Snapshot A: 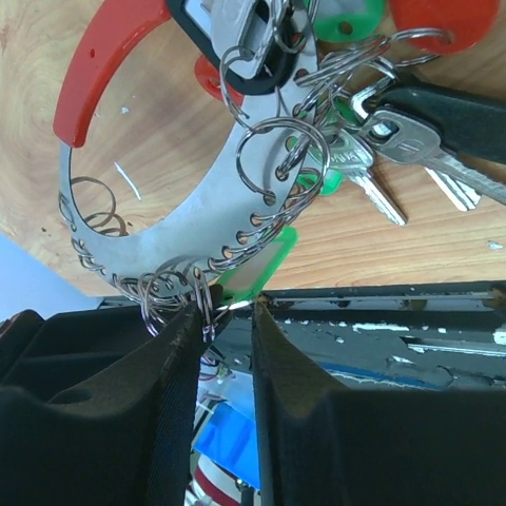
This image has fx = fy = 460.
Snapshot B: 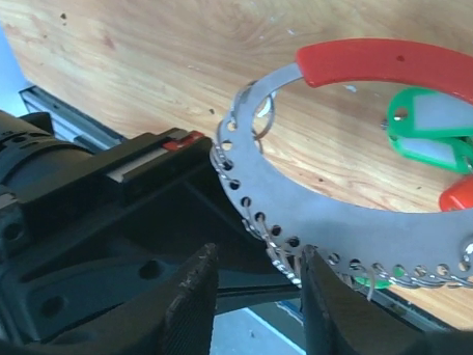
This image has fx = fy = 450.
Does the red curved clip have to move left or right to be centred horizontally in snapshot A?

right

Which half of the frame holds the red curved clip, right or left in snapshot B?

right

